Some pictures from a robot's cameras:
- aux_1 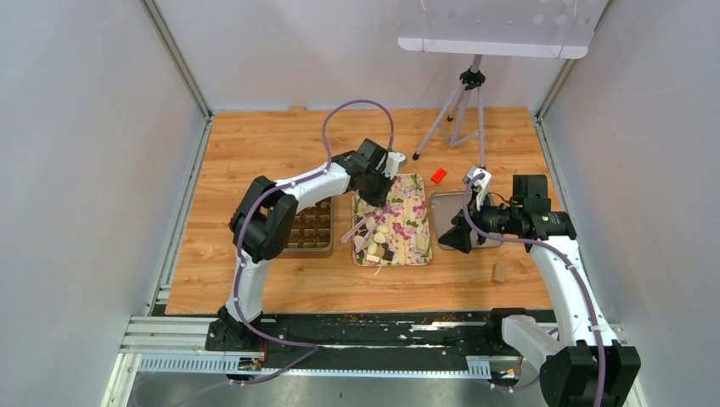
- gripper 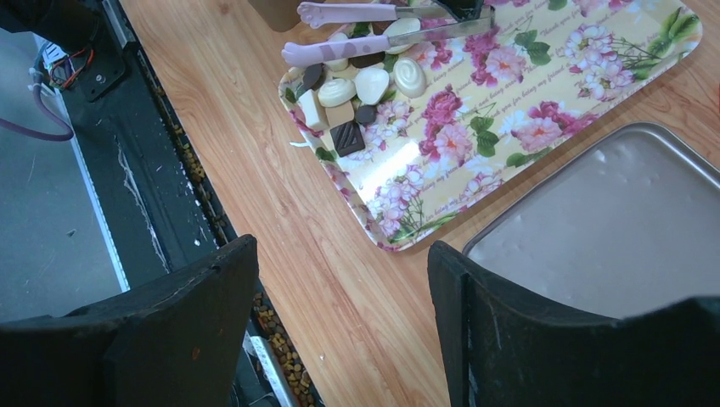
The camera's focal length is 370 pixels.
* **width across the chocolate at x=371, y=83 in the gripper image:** 31 mm
